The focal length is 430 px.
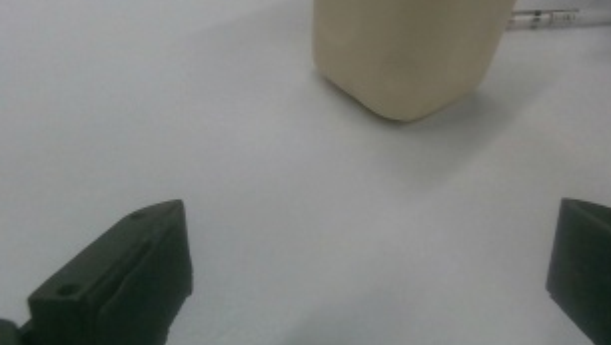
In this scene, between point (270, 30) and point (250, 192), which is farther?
point (270, 30)

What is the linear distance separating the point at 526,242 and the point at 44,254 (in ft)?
0.629

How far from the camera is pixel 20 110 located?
0.729 feet

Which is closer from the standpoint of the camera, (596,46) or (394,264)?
(394,264)

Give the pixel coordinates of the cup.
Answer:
(414, 28)

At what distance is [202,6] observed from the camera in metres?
0.311

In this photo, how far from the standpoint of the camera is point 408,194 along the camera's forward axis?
0.638 feet

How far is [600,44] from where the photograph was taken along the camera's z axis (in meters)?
0.308

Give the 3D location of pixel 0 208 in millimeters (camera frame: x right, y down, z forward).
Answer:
(-122, 15, 179)

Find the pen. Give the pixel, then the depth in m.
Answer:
[570,20], 0.320 m

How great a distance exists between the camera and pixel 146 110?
0.227 metres

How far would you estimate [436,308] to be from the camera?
0.155m

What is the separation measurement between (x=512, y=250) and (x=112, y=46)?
0.807 ft

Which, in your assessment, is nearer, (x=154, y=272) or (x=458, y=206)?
(x=154, y=272)

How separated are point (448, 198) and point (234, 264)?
0.099 m

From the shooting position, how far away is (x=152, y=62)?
25.8cm

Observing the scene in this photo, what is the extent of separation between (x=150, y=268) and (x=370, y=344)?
0.312 feet

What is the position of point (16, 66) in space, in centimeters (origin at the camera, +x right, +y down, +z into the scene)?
(-15.8, -5.8, 24.8)

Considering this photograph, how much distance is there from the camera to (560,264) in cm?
8.9
